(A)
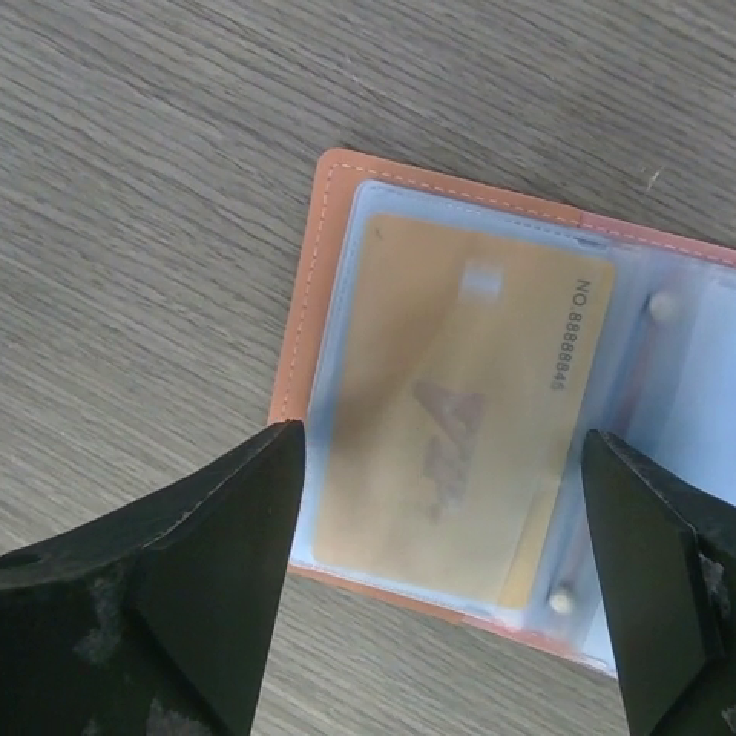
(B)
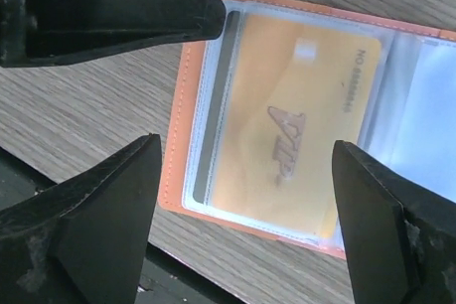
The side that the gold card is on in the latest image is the right.
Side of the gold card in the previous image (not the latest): right.
